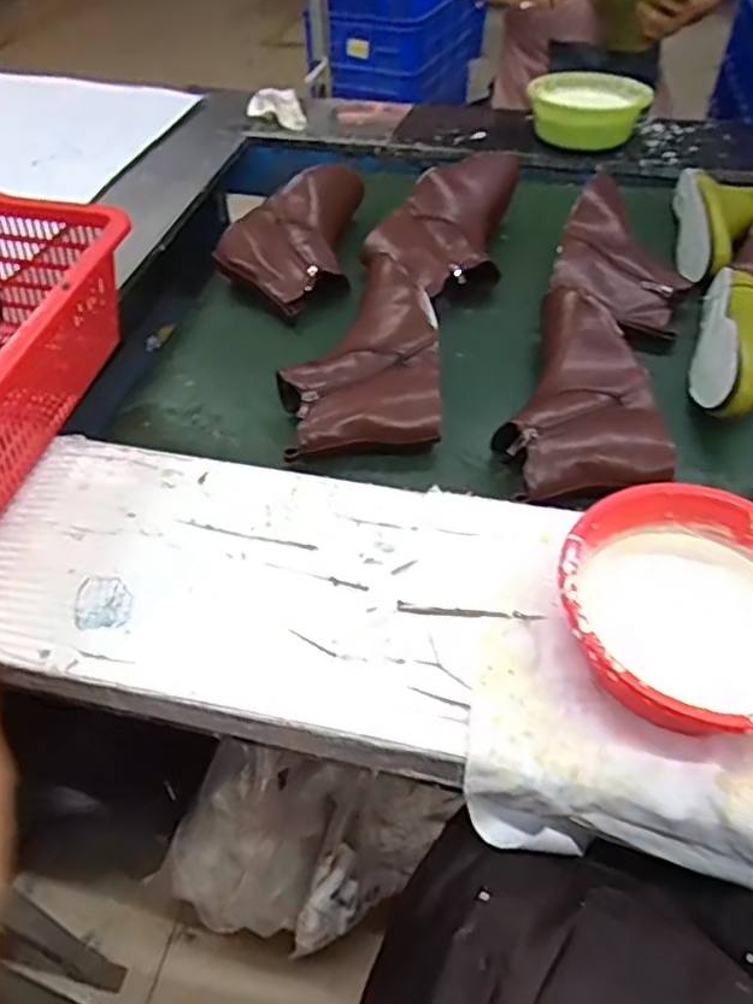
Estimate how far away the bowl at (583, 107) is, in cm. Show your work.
Endpoints: (528, 97), (654, 97)
True size ~ 20.6 cm
Size in the image = 654 - 528 = 126 px
Focal length ~ 720 px
Distance from the camera = focal length * true size / size in the image = 720 * 20.6 / 126 = 117.7 cm
